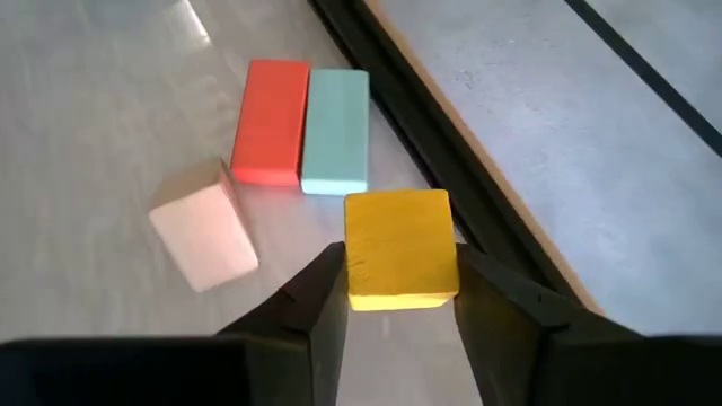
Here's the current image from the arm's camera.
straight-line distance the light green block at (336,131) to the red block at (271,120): 31mm
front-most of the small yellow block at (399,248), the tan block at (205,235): the small yellow block
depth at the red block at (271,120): 170mm
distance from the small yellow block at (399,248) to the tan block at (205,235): 89mm
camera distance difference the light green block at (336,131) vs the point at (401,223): 67mm
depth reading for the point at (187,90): 193mm
